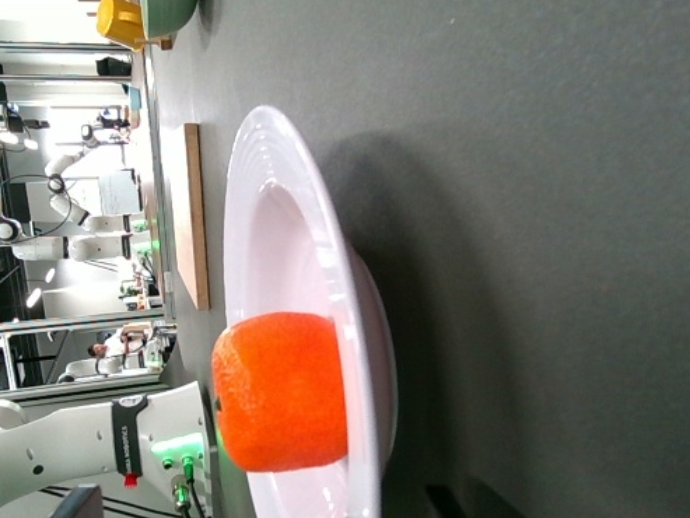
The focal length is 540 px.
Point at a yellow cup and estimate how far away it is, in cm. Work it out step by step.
Pixel: (119, 17)
Endpoints: (114, 41), (129, 3)
Span in the image = √((129 - 114)² + (41 - 3)²) = 41 px
Real span ≈ 6.4 cm
Depth = focal length · real span / span in the image = 540 · 6.4 / 41 = 84.3 cm
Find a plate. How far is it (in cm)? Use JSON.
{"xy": [290, 261], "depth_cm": 28.2}
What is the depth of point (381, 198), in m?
0.198
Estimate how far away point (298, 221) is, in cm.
25.5
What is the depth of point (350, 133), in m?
0.219
